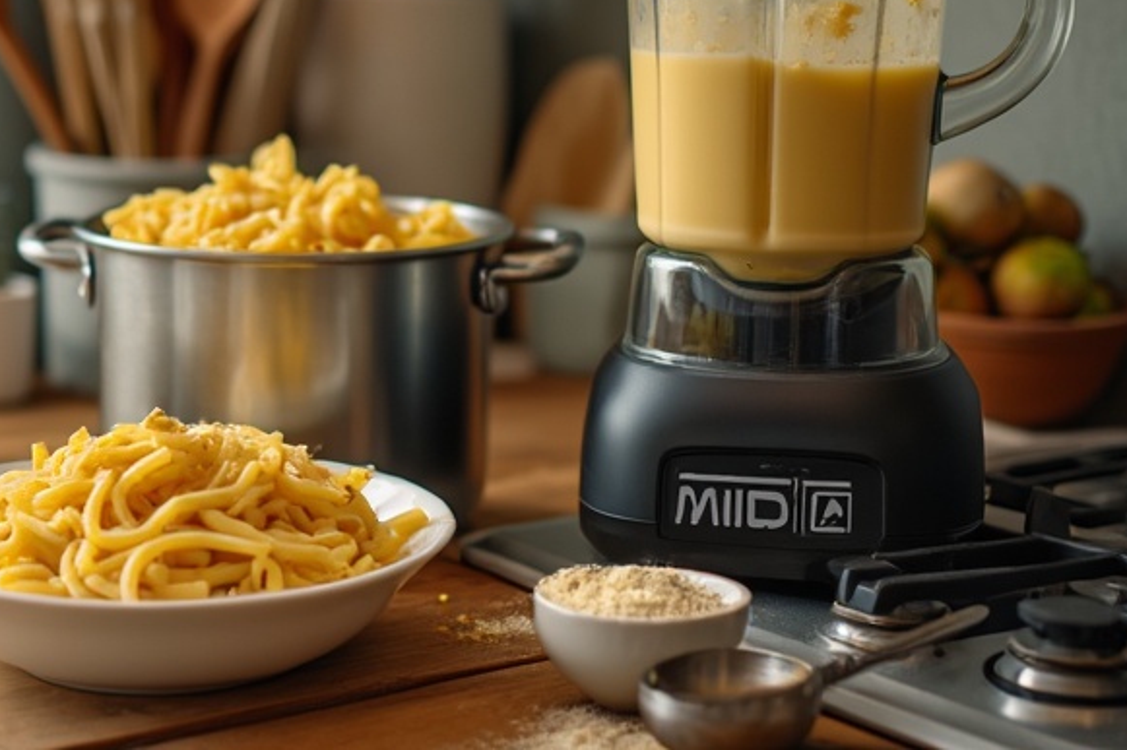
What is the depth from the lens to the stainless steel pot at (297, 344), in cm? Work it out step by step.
Edges: (16, 242), (489, 369)
Real span across the view ≈ 26.7 cm
Apparent span = √((489 - 16)² + (369 - 242)²) = 490 px
Focal length ≈ 1920 px
Depth = focal length × real span / apparent span = 1920 × 26.7 / 490 = 104.6 cm
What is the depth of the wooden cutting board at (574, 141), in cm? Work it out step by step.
Edges: (586, 59), (585, 210)
Real span across the view ≈ 12.5 cm
Apparent span = √((586 - 585)² + (210 - 59)²) = 151 px
Depth = focal length × real span / apparent span = 1920 × 12.5 / 151 = 158.9 cm
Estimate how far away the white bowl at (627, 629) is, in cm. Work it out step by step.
Edges: (534, 625), (747, 625)
Real span across the view ≈ 8.5 cm
Apparent span = 747 - 534 = 213 px
Depth = focal length × real span / apparent span = 1920 × 8.5 / 213 = 76.6 cm
